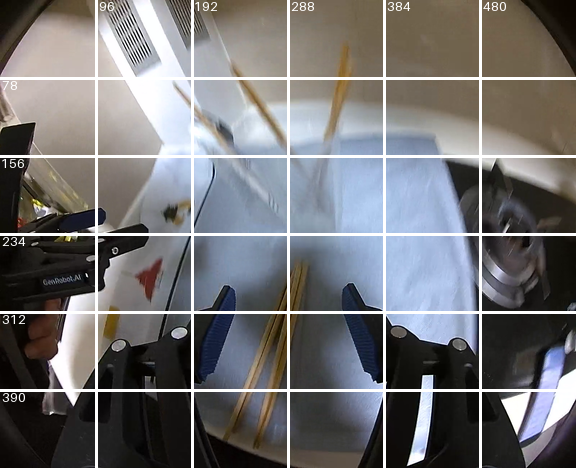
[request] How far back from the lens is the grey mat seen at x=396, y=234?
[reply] Roughly 25.8cm from the viewpoint.
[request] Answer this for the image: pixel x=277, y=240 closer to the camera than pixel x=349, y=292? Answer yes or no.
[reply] No.
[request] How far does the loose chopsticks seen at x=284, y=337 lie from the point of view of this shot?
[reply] The camera is 23.1cm from the loose chopsticks seen at x=284, y=337.
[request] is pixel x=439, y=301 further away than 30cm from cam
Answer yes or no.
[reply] No.
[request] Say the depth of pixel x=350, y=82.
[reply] Somewhere near 34.2cm.
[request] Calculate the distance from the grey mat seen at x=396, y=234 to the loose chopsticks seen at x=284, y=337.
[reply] Somewhere around 18.5cm.
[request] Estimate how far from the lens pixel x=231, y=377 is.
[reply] Looks like 21.7cm.
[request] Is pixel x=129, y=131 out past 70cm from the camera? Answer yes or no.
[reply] No.
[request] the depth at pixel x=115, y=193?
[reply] It's 32.0cm away.
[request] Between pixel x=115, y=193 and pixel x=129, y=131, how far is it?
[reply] The distance is about 12.7cm.
